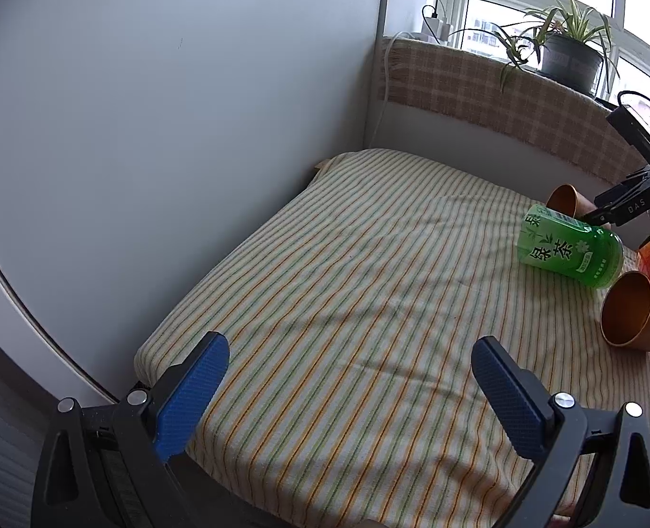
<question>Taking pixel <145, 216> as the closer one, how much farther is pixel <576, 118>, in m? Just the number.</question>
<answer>0.090</answer>
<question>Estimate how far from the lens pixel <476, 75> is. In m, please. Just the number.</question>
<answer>0.375</answer>
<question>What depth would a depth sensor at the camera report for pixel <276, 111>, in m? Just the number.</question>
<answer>0.313</answer>
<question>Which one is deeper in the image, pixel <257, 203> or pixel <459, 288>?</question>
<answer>pixel <257, 203></answer>
